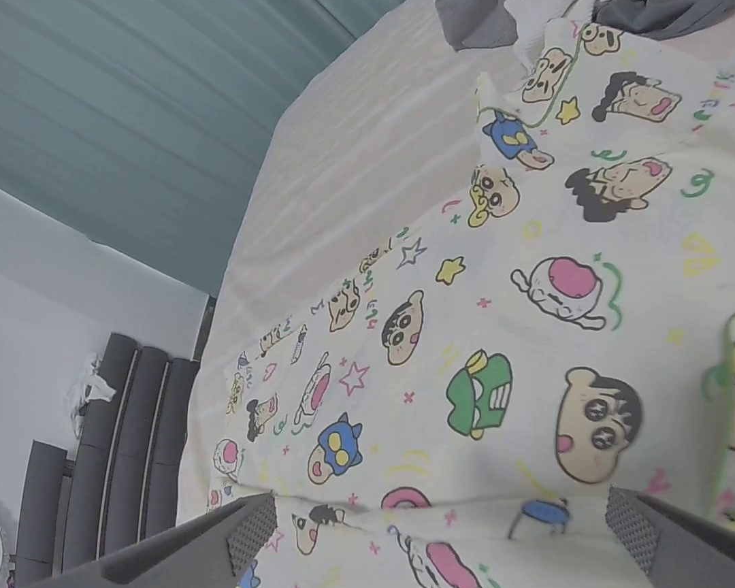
Distance of the surface at [287, 60] from the lens?
Answer: 124.7 centimeters.
How far does the camera sit from the surface at [231, 79]?
Answer: 129.7 centimeters.
i need the depth for the surface at [510, 320]
Answer: 17.8 centimeters.
the surface at [363, 211] further than 16 centimeters from cam
Answer: Yep.
